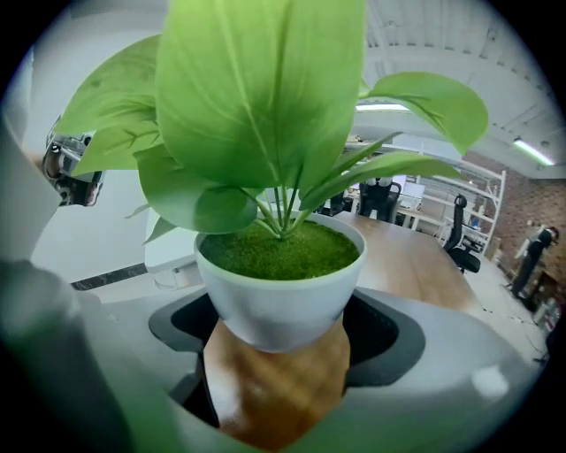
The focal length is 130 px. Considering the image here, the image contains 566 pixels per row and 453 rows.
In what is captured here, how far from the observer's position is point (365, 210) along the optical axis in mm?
1553

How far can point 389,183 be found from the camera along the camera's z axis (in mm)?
1166

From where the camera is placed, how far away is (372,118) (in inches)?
91.56

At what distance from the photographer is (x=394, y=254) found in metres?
0.336

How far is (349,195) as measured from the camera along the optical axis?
7.427ft

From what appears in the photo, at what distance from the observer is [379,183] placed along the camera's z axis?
1203mm

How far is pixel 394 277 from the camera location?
239 millimetres

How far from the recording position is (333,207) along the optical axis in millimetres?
2133

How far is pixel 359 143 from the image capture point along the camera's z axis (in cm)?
238.0
